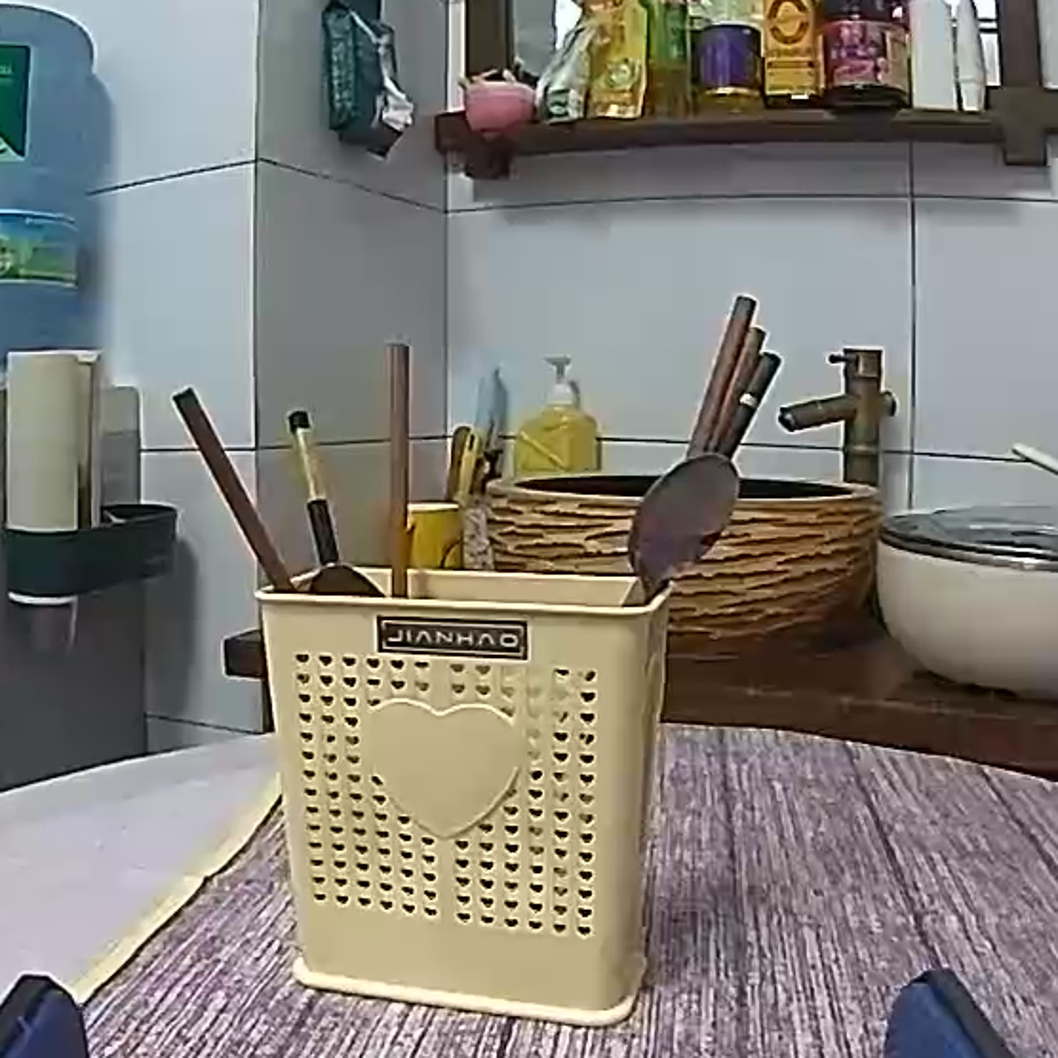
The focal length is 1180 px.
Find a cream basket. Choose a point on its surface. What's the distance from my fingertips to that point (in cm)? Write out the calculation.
Where the fingertips would meet: at (491, 983), depth ≈ 12.9 cm
Cream basket: at (467, 725), depth ≈ 40.0 cm
Forward = object depth - fingertip depth = 40.0 - 12.9 = 27.1 cm
Right of the fingertips ≈ -0.6 cm
Down from the fingertips ≈ -1.4 cm
Total distance = √(forward² + right² + down²) = √(27.1² + (-0.6)² + (-1.4)²) = 27.1 cm
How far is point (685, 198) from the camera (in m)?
1.313
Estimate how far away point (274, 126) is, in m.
1.114
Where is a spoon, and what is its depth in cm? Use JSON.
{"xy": [678, 520], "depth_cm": 42.1}
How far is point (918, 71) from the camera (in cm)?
108.4
